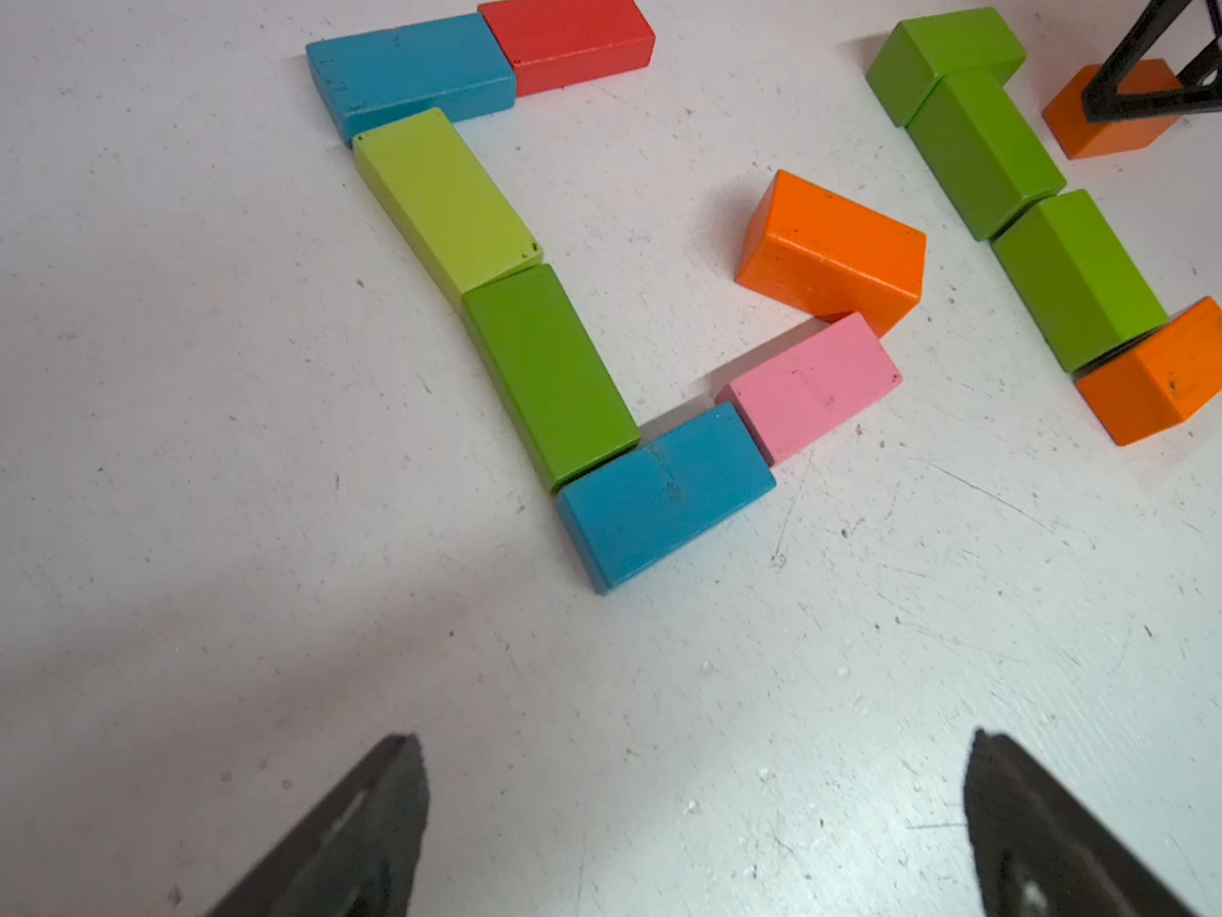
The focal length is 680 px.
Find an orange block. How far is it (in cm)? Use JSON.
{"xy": [825, 256], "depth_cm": 22.9}
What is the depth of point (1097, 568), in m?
0.248
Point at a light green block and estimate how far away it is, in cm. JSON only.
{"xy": [459, 223], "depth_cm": 21.0}
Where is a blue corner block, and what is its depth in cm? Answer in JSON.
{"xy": [670, 490], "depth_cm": 19.6}
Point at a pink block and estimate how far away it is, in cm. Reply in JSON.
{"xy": [832, 376], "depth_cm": 22.8}
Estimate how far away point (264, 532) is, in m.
0.176
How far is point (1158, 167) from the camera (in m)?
0.357
